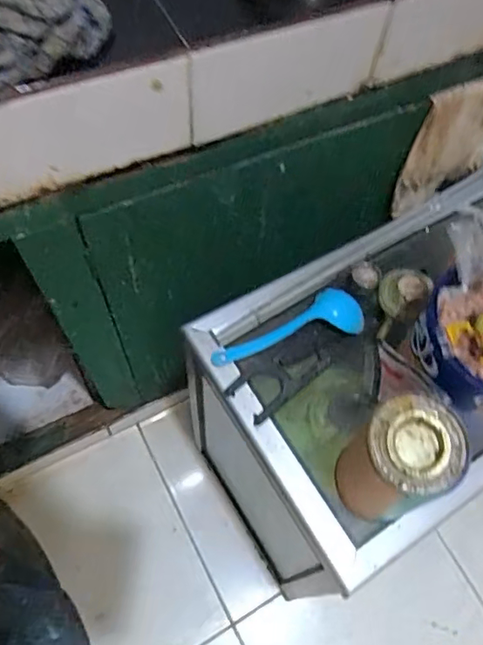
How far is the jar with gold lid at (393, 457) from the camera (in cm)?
50.7
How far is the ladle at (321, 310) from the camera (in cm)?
63.0
